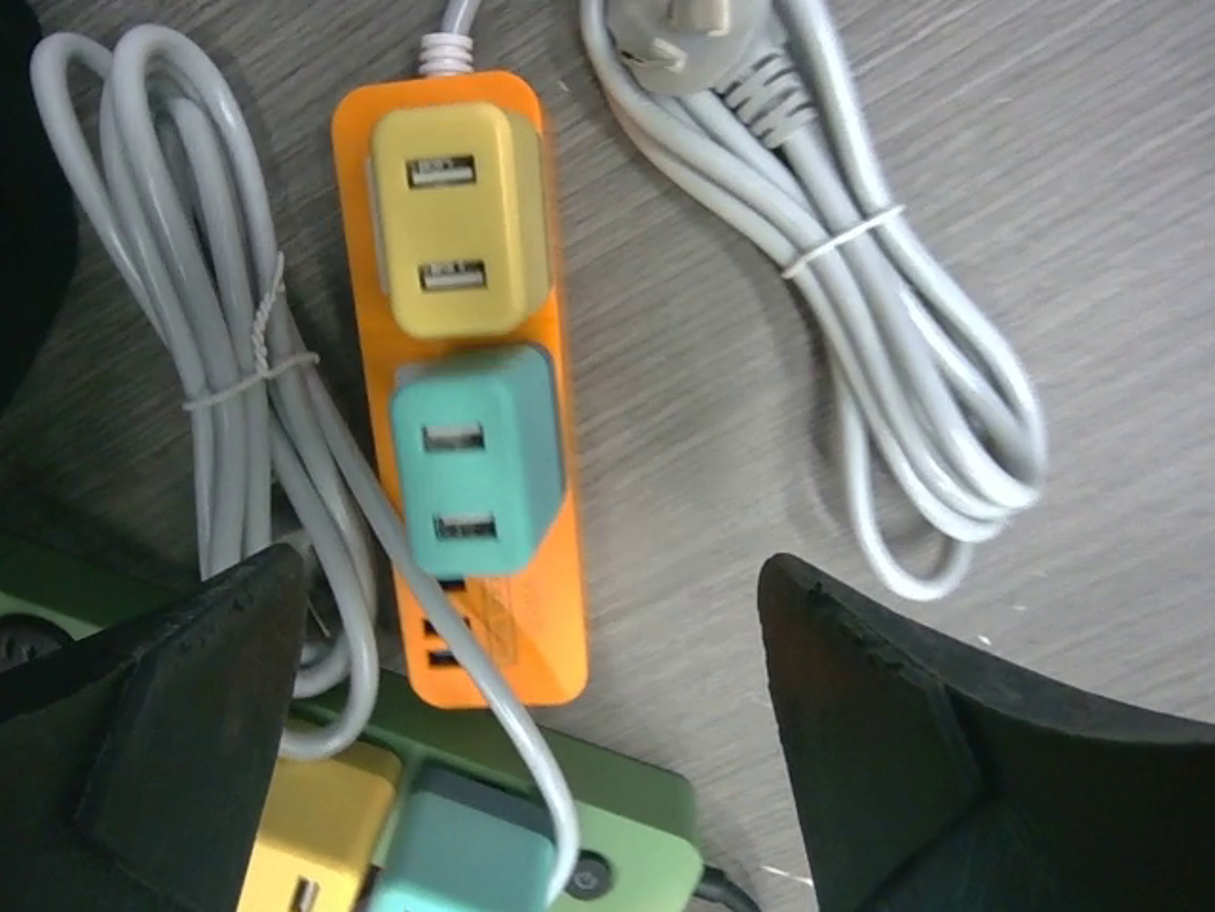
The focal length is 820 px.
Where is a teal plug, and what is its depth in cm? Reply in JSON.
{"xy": [473, 399], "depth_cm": 15.2}
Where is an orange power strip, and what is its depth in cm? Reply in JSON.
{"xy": [523, 608], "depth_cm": 21.4}
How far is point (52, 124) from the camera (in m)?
0.17
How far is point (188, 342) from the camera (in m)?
0.18
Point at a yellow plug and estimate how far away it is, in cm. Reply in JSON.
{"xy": [456, 152], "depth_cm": 14.1}
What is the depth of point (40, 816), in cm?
7.0
